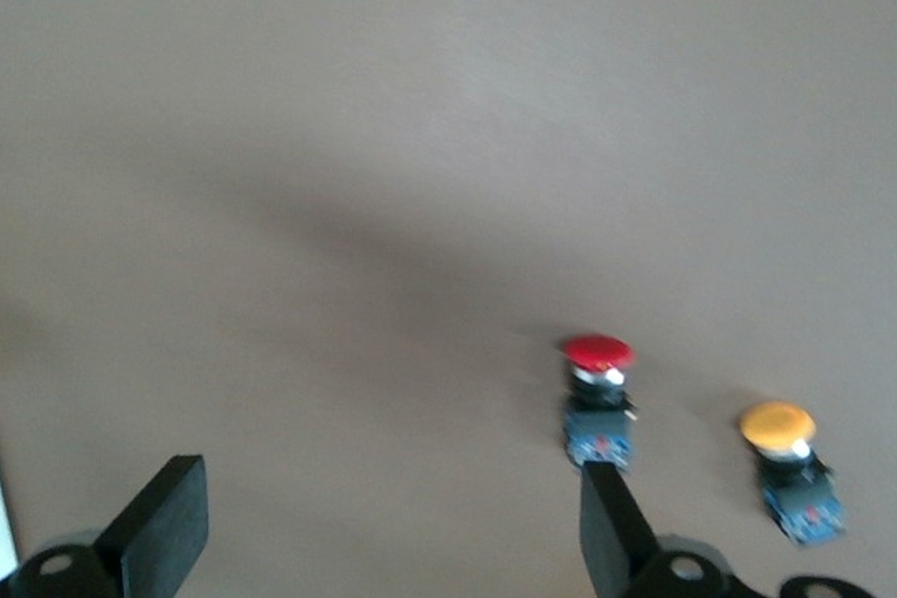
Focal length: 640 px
The gripper's remaining advance to be level with the orange-capped button at (780,427) is 0.207 m.
The gripper's remaining advance to be level with the red-capped button at (595,359) is 0.201 m.
To center on the red-capped button at (595,359), the arm must translate right.
